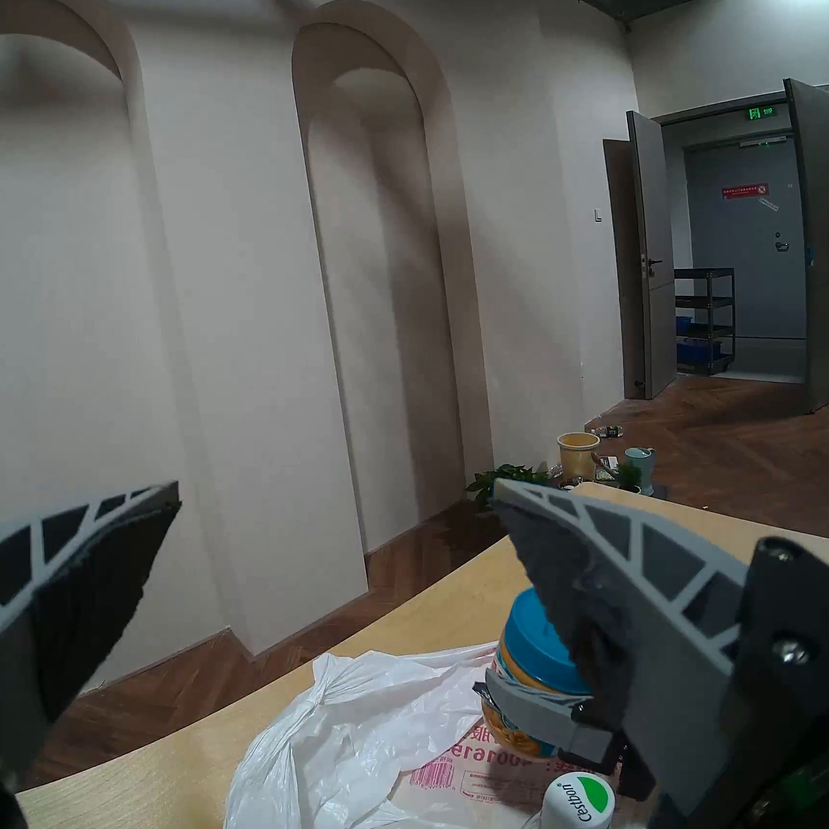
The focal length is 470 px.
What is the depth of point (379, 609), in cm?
167.4
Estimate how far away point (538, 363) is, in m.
2.37
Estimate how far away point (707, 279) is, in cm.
383.7
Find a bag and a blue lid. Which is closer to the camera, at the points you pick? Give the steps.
Bag: at (378, 713), depth ≈ 37.5 cm
Blue lid: at (533, 644), depth ≈ 24.9 cm
Compare the depths: 24.9 < 37.5
Answer: blue lid
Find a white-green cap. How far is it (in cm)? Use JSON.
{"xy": [580, 797], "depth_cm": 16.9}
